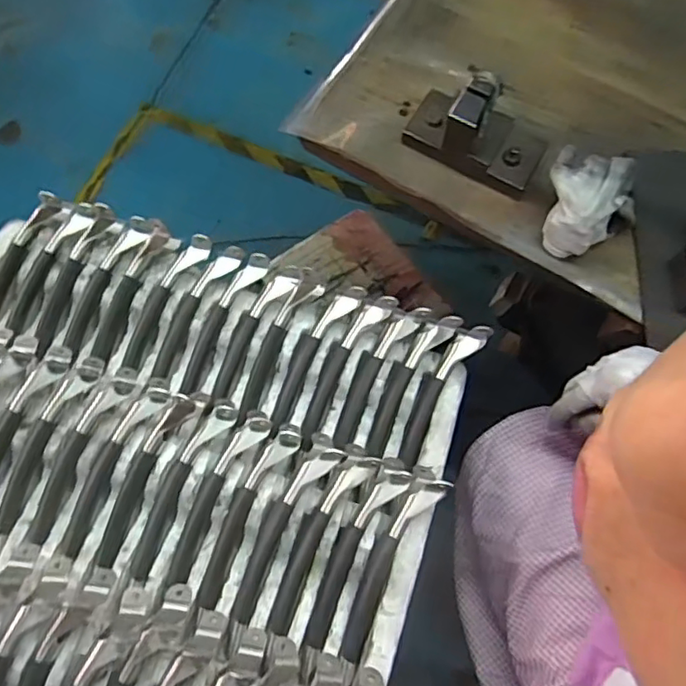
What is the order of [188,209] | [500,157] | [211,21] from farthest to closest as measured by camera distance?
1. [211,21]
2. [188,209]
3. [500,157]

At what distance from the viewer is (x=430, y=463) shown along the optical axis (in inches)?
23.13

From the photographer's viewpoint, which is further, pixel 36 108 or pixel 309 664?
pixel 36 108

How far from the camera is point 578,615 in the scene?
524mm

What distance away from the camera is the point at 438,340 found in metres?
0.61

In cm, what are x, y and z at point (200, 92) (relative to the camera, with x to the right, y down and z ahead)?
(-40.9, -72.1, 173.5)

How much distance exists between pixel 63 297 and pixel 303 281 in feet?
0.85

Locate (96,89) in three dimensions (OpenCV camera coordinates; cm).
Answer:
(-68.8, -70.9, 168.4)

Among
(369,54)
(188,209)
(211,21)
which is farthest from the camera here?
(211,21)

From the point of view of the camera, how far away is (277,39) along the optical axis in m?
1.76

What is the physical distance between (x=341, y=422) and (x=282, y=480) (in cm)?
8.7

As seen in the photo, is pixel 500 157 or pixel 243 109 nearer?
pixel 500 157

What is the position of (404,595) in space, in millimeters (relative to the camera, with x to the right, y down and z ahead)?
(54, 222, 532)

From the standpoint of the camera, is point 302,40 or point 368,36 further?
point 302,40

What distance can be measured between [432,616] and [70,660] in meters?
0.94

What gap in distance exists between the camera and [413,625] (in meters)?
1.26

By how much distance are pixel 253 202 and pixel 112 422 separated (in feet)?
3.42

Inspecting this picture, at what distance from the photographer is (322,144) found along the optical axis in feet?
2.00

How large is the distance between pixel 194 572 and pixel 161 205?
44.01 inches

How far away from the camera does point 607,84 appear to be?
26.25 inches

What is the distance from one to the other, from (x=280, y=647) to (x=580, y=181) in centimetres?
47.7

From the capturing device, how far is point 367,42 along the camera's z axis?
2.151ft

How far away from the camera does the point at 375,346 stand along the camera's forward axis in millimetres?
648
